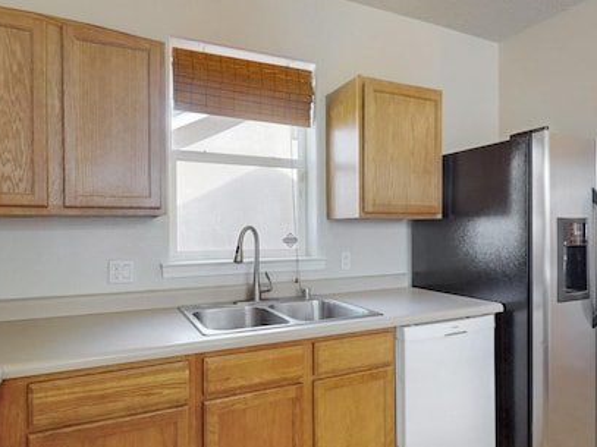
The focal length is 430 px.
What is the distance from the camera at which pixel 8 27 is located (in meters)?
1.70

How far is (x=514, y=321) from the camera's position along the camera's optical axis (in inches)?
79.9

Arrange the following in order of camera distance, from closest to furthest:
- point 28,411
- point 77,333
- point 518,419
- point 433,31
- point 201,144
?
point 28,411 < point 77,333 < point 518,419 < point 201,144 < point 433,31

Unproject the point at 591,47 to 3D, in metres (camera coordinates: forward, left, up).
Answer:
(2.50, -1.78, 1.07)

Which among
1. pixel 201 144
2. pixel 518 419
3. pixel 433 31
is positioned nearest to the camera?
pixel 518 419

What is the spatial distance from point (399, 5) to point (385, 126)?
938 millimetres

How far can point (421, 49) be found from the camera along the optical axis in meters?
2.86

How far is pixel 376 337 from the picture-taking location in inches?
72.8

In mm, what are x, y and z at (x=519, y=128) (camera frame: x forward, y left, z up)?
(2968, -1580, 678)

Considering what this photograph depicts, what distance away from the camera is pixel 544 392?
6.26 ft

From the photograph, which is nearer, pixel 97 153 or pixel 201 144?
pixel 97 153

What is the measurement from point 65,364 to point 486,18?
300cm

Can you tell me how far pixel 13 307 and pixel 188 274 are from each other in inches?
27.9

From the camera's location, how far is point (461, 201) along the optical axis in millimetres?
2382

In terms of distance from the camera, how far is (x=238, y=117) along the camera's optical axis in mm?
2375

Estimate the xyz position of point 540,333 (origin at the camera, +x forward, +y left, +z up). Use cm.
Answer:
(192, -113, -51)

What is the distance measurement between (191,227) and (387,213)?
3.43ft

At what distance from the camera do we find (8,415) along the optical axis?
1.33 metres

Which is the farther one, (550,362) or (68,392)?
(550,362)

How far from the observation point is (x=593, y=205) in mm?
2012

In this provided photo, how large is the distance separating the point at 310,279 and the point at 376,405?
0.84 m

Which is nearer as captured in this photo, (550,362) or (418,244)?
(550,362)

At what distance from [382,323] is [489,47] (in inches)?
94.8
